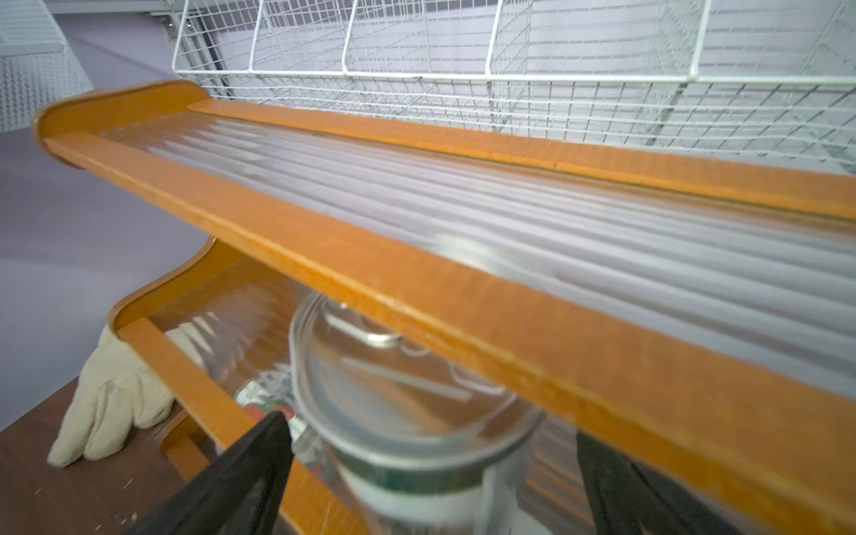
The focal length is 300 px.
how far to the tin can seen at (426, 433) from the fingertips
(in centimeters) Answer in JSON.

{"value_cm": 4.0}

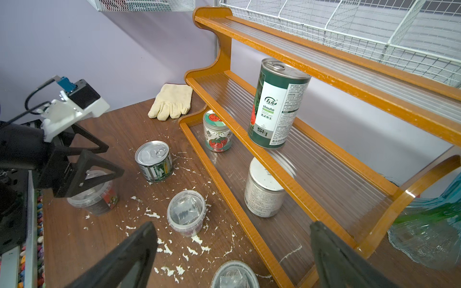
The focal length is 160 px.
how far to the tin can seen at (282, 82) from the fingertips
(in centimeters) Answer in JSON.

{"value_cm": 18.0}

